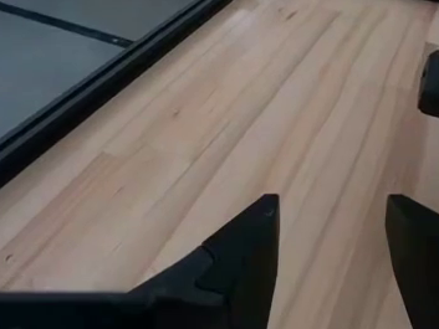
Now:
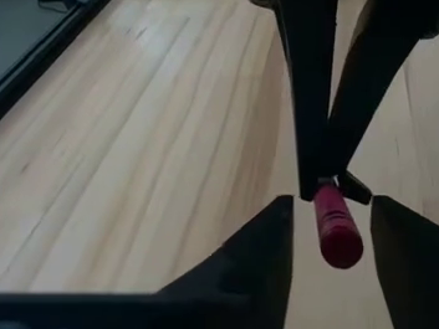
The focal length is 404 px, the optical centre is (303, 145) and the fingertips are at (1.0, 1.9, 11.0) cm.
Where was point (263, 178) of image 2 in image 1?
[410, 183]
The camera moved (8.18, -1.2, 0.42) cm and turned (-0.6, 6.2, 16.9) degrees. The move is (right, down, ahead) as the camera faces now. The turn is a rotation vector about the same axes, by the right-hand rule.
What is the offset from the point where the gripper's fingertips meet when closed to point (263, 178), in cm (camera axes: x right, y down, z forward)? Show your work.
Same point in image 1: (410, 183)
Lens distortion: small
Corrected for the turn = (410, 183) rotated by (0.6, -6.2, -16.9) degrees = (371, 152)
Parallax in x = 371 - 263 = 108 px
Pixels from centre = 371 - 303 = 68 px
Depth = (focal length · move right - pixels from centre · move ahead) / parallax = (404 · 8.18 - 68 · 0.42) / 108 = (3304.72 - 28.56) / 108 = 3276.16 / 108 = 30.3 cm
Right of the camera = (x - centre x) · depth / focal length = (263 - 303) · 30.3 / 404 = -3.0 cm
Down from the camera = (y - centre y) · depth / focal length = (178 - 145) · 30.3 / 404 = 2.5 cm
Offset = (right, down, depth) - fingertips = (-3.0, 2.5, 30.3) - (1.0, 1.9, 11.0) = (-4.0, 0.6, 19.3) cm
Between the fingers? no
